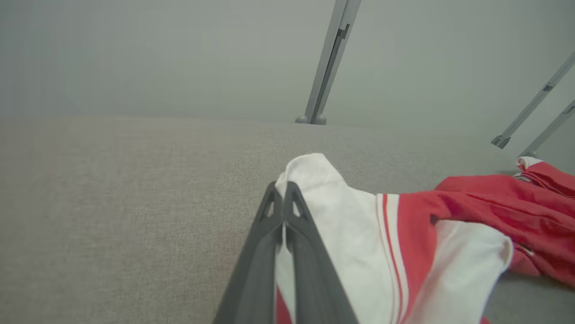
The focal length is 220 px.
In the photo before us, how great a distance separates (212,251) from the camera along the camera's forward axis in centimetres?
17.6

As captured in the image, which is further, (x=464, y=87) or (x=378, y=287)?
(x=464, y=87)

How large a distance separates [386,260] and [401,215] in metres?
0.04

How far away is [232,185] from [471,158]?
1.501 ft

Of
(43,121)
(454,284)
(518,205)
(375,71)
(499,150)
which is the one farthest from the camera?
(375,71)

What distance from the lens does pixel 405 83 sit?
723 millimetres

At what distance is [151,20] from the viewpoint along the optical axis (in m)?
0.46

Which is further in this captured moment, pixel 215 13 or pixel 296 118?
pixel 296 118

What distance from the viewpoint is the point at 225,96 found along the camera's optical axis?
0.61 metres

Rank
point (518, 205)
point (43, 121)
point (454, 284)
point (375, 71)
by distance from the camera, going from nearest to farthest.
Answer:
point (454, 284)
point (518, 205)
point (43, 121)
point (375, 71)

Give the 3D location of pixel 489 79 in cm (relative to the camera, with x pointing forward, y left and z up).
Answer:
(78.1, -75.1, 34.3)

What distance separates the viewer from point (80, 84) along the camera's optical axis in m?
0.50

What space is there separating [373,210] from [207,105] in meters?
0.57

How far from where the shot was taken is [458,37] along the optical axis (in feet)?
2.13

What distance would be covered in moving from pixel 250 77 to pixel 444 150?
48.7cm

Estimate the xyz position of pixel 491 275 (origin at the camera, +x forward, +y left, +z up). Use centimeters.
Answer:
(13.4, -13.0, -6.6)

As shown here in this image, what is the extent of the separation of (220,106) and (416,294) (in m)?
0.62

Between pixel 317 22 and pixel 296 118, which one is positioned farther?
pixel 296 118

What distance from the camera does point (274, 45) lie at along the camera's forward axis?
1.808 feet

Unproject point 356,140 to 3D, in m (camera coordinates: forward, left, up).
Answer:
(0.379, -0.119, 0.055)

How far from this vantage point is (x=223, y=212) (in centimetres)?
20.6

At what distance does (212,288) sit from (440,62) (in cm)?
88.7

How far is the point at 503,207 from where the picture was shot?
185 mm
